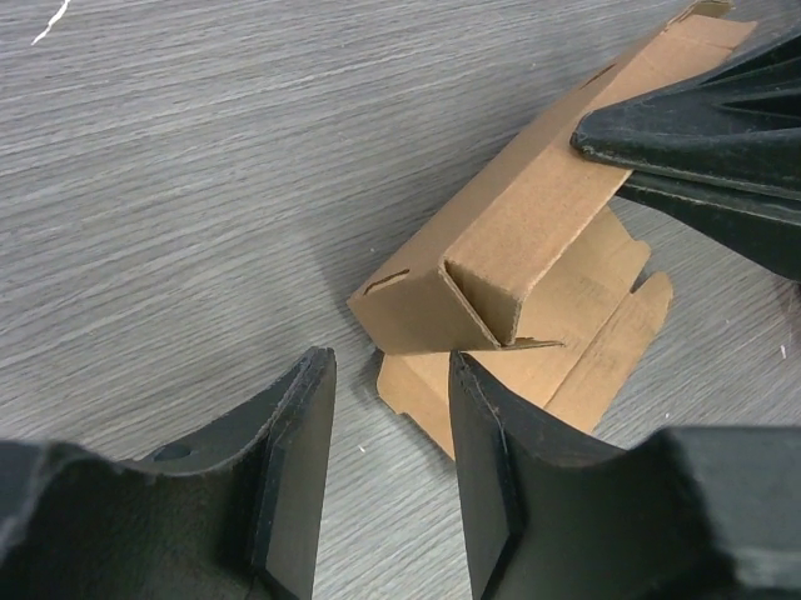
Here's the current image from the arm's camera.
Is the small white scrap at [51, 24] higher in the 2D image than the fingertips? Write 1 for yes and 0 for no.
1.

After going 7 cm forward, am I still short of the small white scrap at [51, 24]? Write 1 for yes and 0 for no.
1

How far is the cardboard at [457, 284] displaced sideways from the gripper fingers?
It's 2 cm right.

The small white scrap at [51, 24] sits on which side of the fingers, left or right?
My answer: left.

